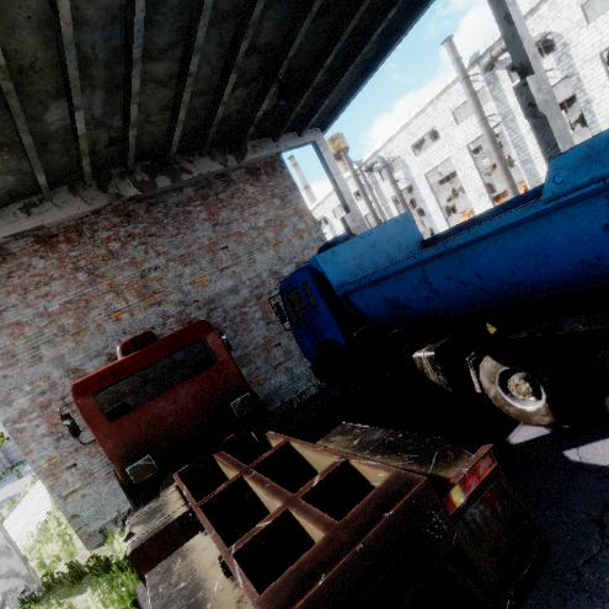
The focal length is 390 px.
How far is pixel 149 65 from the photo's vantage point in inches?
325

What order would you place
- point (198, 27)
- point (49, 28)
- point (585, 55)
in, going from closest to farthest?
point (49, 28), point (198, 27), point (585, 55)

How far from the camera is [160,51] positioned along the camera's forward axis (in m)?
8.01

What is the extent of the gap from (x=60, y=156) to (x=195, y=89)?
3375mm

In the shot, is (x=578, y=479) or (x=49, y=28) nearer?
(x=578, y=479)

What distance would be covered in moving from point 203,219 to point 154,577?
10.4 metres

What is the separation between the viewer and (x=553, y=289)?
4992 mm

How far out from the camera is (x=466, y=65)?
26518 mm

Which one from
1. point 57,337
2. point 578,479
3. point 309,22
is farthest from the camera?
point 57,337

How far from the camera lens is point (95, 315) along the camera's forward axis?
429 inches

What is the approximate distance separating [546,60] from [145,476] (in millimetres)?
28790

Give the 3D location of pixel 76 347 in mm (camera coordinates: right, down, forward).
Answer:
(-5910, 1174, 10586)

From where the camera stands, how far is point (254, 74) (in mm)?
9915

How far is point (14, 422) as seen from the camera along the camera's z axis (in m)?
9.72

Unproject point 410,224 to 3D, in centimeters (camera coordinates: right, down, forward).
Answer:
(248, -182, 919)

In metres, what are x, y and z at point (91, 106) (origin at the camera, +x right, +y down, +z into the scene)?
(-4.23, -3.93, 8.50)

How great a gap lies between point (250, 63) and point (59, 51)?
13.2 feet

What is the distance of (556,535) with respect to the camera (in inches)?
141

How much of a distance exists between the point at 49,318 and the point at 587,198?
1151cm

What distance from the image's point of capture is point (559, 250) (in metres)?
4.28

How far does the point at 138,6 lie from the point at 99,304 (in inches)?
277

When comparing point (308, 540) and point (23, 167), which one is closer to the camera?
point (308, 540)

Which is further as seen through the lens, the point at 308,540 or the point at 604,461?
the point at 604,461
